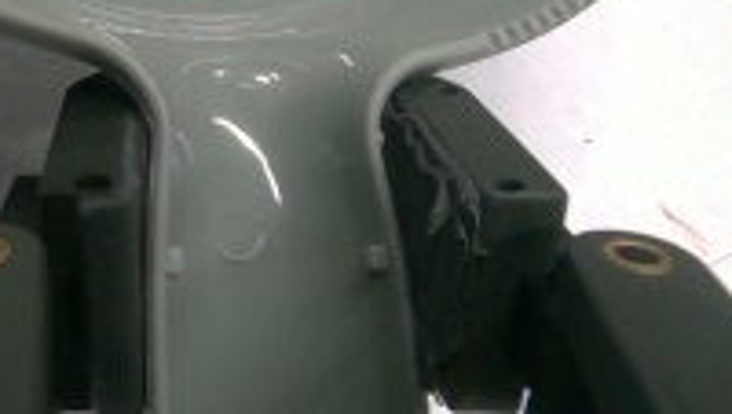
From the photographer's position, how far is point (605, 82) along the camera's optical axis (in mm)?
207

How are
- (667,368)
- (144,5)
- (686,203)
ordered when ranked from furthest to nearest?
(686,203) → (144,5) → (667,368)

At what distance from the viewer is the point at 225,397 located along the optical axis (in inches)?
3.39

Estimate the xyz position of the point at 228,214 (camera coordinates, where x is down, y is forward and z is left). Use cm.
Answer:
(0.1, 9.5, 1.7)

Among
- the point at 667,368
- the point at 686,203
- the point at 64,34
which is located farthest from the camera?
the point at 686,203

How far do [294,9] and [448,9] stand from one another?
0.075 ft

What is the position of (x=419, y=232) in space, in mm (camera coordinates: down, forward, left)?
(3, 94, -6)

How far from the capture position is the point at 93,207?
75 millimetres

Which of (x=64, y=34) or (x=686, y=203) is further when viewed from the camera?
(x=686, y=203)

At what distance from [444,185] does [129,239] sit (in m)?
0.034

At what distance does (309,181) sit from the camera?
99mm

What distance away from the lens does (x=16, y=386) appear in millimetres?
57

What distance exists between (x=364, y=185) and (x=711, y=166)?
0.138m

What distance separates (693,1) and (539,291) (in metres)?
0.177

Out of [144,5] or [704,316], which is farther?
[144,5]

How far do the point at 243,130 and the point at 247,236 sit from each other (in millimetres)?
14

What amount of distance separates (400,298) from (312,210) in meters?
0.015

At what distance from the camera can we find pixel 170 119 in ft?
0.323

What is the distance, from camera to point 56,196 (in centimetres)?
7.5

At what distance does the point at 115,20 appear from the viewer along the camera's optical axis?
10.9 centimetres

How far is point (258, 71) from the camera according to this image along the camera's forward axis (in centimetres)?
10.5

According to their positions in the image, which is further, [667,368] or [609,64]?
[609,64]

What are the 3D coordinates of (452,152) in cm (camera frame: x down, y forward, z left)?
(-0.6, 9.0, -0.9)
